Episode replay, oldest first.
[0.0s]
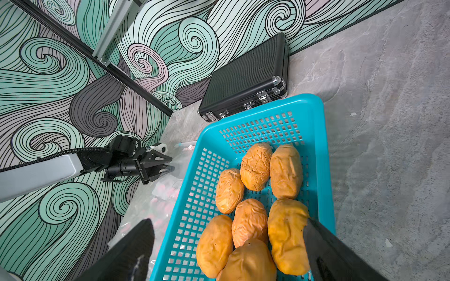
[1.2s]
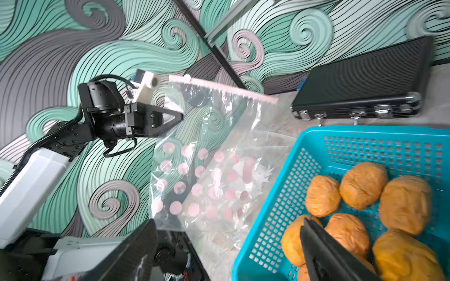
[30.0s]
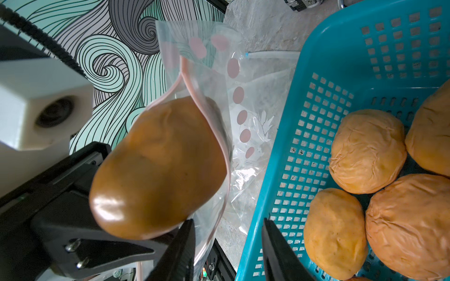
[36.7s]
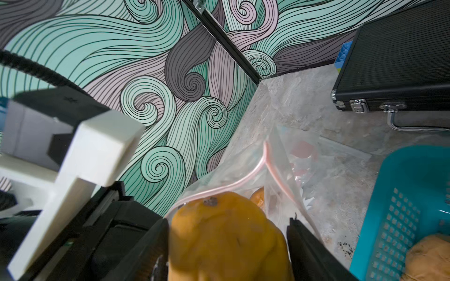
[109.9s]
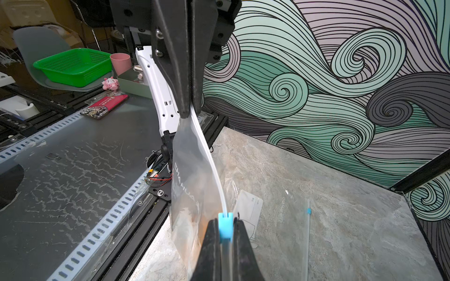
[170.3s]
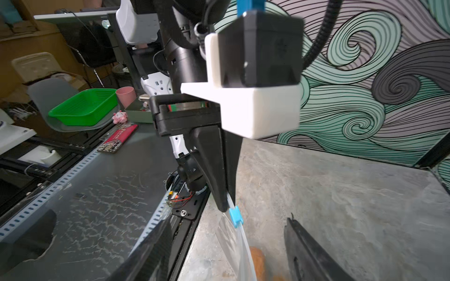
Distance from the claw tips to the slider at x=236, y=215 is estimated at 2 in.
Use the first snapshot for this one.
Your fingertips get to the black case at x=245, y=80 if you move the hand 2 in to the right, 1 in up and 16 in forward.
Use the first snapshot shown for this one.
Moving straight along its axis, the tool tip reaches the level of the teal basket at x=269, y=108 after 8 in.
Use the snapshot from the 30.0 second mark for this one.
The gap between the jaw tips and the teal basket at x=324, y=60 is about 8 in.
